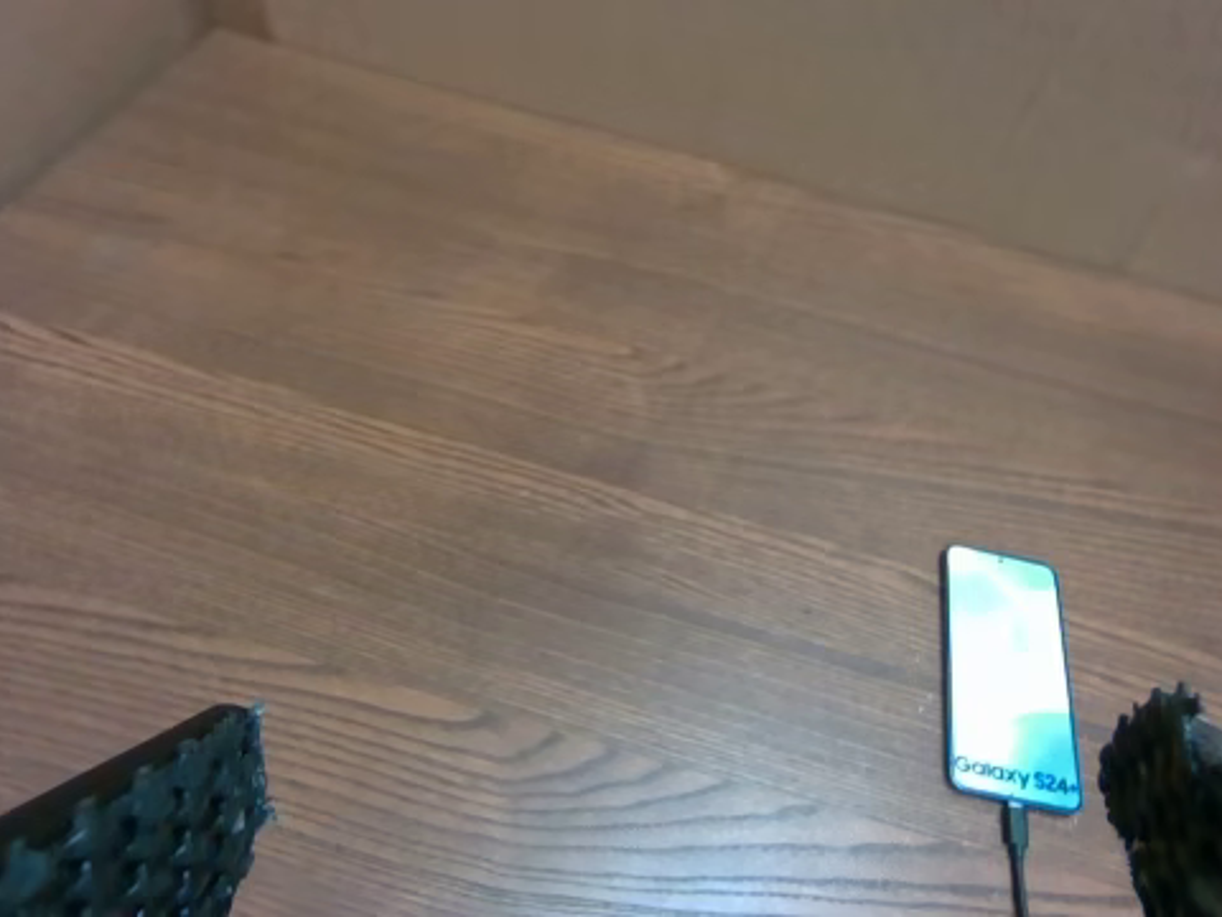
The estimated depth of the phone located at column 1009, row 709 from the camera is 48.1 cm.
